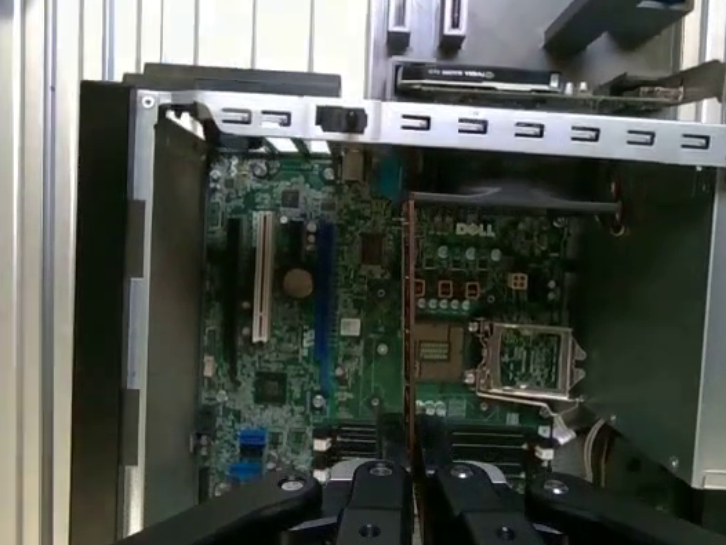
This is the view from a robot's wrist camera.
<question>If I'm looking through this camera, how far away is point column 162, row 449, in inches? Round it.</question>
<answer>12 inches.</answer>
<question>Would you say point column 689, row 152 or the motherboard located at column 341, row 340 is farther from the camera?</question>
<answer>The motherboard located at column 341, row 340.</answer>
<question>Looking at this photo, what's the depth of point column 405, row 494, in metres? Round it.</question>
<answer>0.11 metres.</answer>
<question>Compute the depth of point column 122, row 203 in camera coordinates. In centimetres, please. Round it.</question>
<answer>21 centimetres.</answer>
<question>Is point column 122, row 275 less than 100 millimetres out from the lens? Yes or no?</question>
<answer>No.</answer>
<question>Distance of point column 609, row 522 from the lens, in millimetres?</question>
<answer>93 millimetres.</answer>
